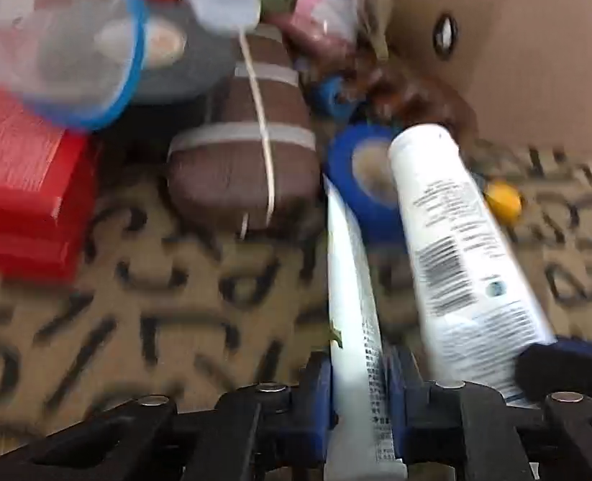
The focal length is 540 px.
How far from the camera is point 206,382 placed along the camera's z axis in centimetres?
16.6

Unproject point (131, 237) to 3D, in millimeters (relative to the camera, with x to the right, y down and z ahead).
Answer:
(-63, -1, 199)

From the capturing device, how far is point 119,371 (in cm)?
16.2

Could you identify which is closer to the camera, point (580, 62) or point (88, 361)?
point (88, 361)

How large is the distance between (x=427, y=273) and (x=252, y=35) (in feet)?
0.509

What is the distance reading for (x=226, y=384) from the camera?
0.167 metres

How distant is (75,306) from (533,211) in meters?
0.216

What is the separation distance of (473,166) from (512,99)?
0.043 m

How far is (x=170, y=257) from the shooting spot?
19.6 centimetres

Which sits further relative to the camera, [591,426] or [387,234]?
[387,234]

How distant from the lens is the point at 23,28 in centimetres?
13.8

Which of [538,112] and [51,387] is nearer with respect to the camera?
[51,387]

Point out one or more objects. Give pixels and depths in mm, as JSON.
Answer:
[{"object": "cardboard box", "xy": [565, 36], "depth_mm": 232}, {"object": "blue tape roll", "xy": [367, 180], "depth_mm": 224}, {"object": "pale green-white tube", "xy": [352, 295], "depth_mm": 159}]

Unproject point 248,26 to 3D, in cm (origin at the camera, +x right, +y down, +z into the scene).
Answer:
(-2.1, -8.9, 21.2)

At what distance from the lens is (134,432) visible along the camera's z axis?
84mm

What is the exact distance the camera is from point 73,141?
0.564 feet

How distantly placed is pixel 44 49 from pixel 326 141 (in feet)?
0.476

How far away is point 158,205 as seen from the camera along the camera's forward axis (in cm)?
21.1
